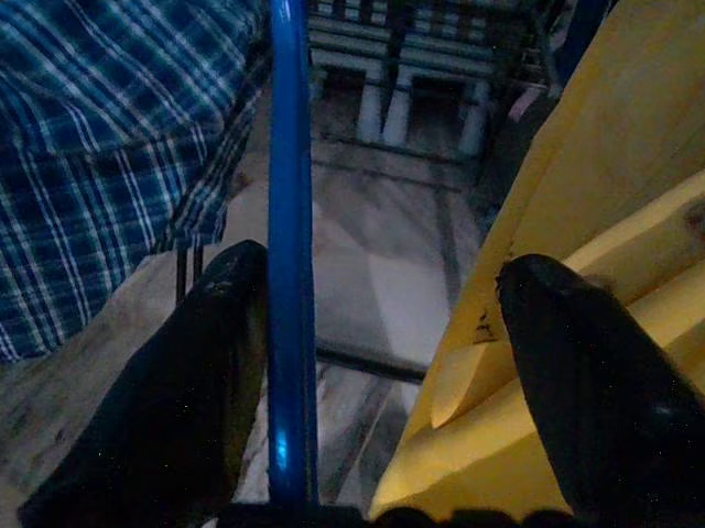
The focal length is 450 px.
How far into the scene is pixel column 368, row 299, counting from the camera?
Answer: 0.891 m
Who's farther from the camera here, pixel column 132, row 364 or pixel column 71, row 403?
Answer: pixel column 71, row 403
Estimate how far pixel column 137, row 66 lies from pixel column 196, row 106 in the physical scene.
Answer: 0.028 m
